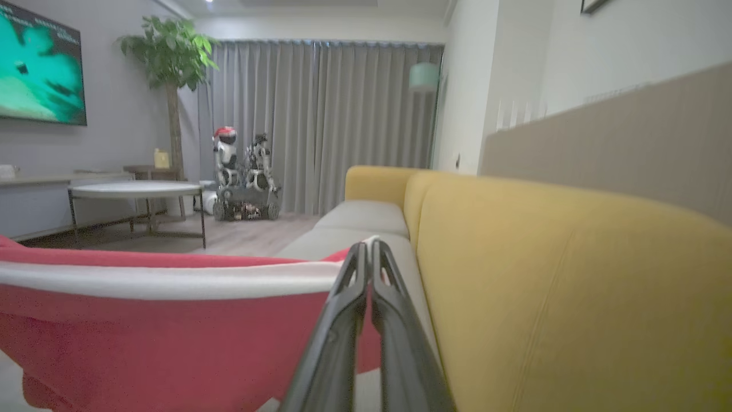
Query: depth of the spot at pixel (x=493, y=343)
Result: 379 mm
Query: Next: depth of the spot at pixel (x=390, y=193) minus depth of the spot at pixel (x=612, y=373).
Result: 2377 mm
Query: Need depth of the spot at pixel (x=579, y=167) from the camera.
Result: 735 mm
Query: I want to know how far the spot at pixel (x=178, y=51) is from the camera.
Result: 2562 mm
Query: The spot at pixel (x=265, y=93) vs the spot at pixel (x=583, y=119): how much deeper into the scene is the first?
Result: 2731 mm
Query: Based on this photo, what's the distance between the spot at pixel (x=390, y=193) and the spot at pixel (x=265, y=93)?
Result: 2148 mm
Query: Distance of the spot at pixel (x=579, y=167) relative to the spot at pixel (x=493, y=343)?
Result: 615 mm
